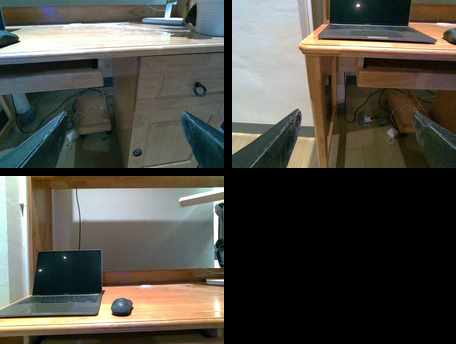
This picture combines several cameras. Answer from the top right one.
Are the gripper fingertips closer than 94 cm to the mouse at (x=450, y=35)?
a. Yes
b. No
a.

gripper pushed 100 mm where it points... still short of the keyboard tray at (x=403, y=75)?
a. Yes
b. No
a.

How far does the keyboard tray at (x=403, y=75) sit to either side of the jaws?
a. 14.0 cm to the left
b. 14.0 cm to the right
b.

